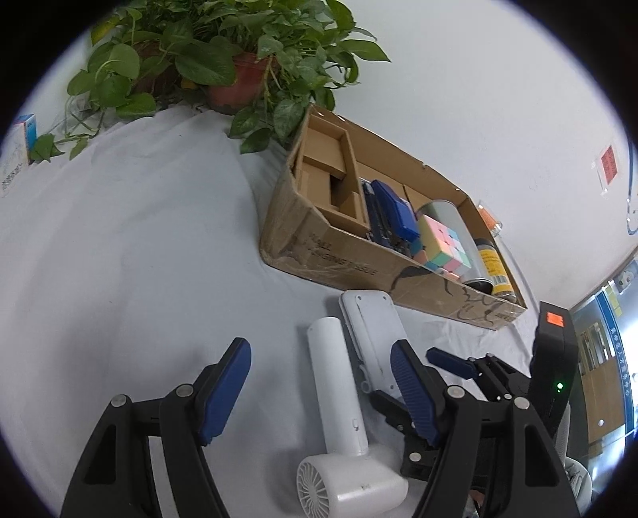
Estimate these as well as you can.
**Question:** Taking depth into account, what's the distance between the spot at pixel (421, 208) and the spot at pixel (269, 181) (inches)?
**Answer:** 8.9 in.

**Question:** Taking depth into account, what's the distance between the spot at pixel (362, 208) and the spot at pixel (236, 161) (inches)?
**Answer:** 7.7 in.

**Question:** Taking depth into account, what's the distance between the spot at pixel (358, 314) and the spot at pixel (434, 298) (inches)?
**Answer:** 4.5 in.

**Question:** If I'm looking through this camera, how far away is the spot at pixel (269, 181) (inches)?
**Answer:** 12.1 in.

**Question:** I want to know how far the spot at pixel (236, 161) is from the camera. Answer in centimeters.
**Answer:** 30.3 cm.

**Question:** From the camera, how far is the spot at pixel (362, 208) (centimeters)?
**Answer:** 23.5 cm.

